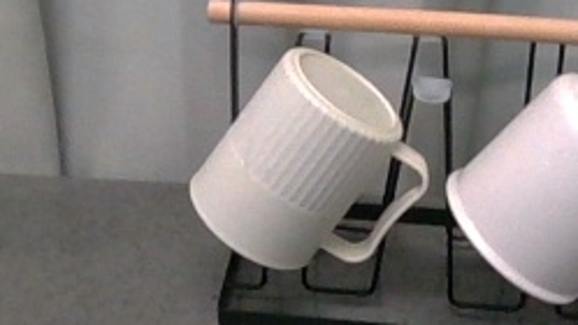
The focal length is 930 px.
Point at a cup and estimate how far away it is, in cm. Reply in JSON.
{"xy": [316, 135], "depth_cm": 46.0}
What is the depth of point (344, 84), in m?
0.494
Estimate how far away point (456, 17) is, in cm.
50.0
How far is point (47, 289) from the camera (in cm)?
58.3
